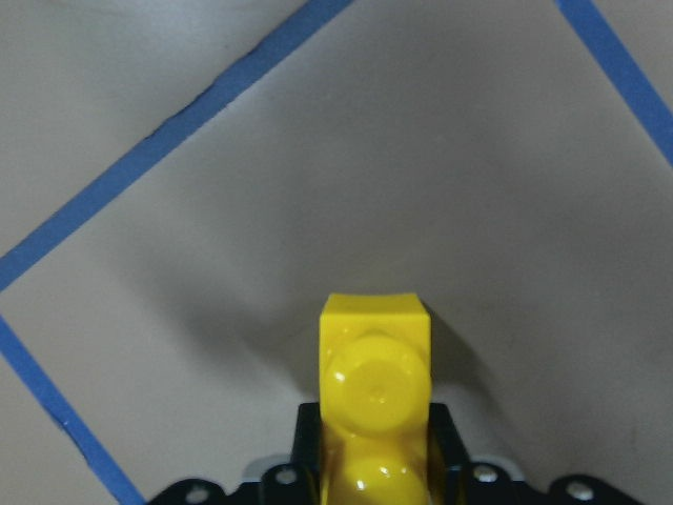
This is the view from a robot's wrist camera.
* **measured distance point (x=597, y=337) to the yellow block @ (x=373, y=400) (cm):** 9.3
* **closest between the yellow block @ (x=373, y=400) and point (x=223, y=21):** yellow block @ (x=373, y=400)
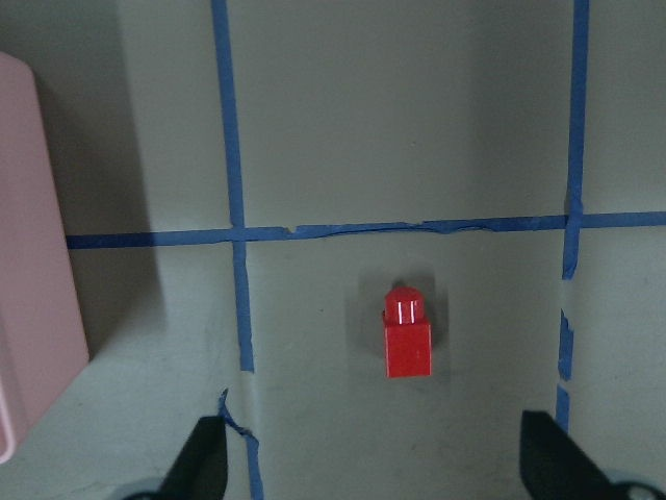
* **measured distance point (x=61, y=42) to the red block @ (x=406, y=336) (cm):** 30.0
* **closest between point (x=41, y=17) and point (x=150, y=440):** point (x=41, y=17)
